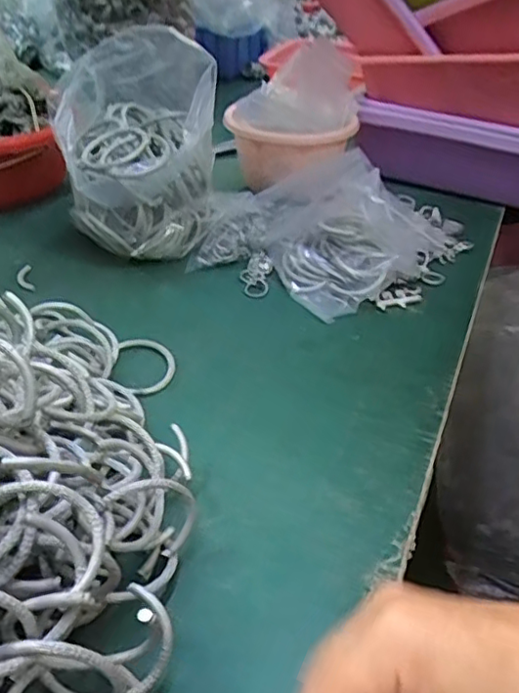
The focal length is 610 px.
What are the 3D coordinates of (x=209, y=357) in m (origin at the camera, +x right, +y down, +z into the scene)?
(-0.039, 0.009, 0.488)

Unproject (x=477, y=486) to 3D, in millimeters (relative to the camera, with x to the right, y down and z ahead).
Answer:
(374, 240, 1025)

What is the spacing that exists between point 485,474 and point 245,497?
751 mm

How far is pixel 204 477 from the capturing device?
389 mm

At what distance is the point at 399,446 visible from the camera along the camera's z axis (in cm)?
41.5

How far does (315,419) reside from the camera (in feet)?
1.459

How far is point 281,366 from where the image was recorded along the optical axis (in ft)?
1.600

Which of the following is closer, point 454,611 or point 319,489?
point 454,611

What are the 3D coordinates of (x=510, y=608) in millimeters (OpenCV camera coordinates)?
(100, 104, 234)

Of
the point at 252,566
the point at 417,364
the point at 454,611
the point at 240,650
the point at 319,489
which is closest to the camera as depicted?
the point at 454,611

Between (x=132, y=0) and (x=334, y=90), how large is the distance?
0.344m

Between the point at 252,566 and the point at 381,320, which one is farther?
the point at 381,320

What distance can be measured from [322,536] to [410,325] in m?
0.243

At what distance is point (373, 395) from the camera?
463 millimetres

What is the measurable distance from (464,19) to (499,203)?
21.0 centimetres

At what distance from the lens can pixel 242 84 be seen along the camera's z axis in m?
1.158

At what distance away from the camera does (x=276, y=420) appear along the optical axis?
0.441 m

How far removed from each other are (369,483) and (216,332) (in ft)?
0.636

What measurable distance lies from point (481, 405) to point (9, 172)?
30.21 inches

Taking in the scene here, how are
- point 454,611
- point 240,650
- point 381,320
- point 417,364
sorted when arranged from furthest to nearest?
point 381,320, point 417,364, point 240,650, point 454,611

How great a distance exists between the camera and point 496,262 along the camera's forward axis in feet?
3.372

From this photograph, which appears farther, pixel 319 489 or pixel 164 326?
pixel 164 326

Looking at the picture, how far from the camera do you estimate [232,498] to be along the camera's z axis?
37.6 centimetres
